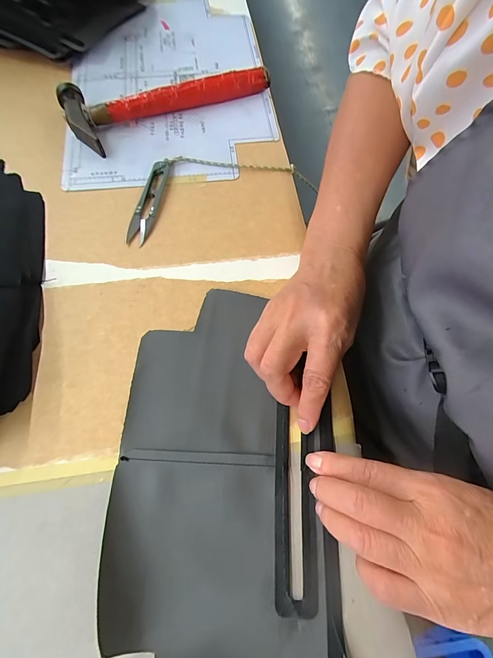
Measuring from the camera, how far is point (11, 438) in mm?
252

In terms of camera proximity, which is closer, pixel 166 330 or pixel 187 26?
pixel 166 330

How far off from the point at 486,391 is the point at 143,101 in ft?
1.42

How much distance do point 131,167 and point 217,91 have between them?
143 mm

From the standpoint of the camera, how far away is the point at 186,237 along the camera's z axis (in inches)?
13.04

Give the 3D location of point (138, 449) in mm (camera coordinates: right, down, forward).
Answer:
(-83, 93, 251)

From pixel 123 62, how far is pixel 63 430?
45.7 cm

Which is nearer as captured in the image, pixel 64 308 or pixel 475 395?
pixel 475 395

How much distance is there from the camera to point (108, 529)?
0.764 ft

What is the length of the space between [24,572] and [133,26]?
2.050 ft

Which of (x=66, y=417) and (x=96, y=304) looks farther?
(x=96, y=304)

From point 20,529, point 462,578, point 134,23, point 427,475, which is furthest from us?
point 134,23

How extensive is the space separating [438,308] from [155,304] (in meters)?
0.23

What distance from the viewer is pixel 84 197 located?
0.34 m

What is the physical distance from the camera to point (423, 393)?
26.2 centimetres

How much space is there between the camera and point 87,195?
13.56 inches

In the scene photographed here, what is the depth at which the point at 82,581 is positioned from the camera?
22.1 centimetres

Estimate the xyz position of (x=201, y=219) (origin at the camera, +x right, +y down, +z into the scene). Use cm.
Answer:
(-4.7, -11.4, 33.8)

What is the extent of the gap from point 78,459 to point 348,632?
0.22 m

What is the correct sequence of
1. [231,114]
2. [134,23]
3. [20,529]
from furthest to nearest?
[134,23], [231,114], [20,529]

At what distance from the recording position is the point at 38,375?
27.3cm

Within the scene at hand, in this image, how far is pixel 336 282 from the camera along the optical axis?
246mm

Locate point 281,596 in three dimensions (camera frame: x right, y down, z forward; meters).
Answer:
(0.023, 0.179, 0.218)
